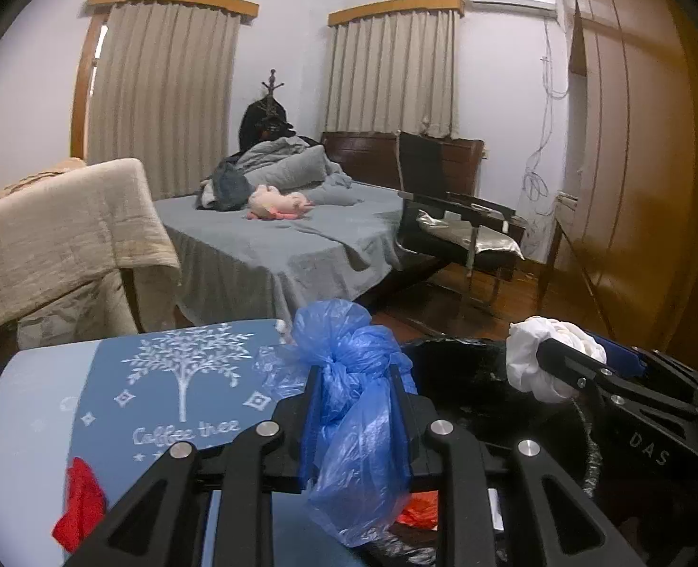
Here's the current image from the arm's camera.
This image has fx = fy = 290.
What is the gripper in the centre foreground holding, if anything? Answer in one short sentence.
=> It is holding a crumpled blue plastic bag between its jaws.
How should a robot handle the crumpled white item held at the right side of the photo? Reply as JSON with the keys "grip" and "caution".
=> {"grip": "pinch the bunched material gently but securely", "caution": "it looks soft and thin, so avoid tearing it or letting it snag"}
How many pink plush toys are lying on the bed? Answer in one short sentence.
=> There is one pink plush toy on the bed.
camera to the black-lined trash bin at pixel (453, 379) distance pls
A rough figure will do. Reply in plain English.
=> I'd estimate 0.41 metres.
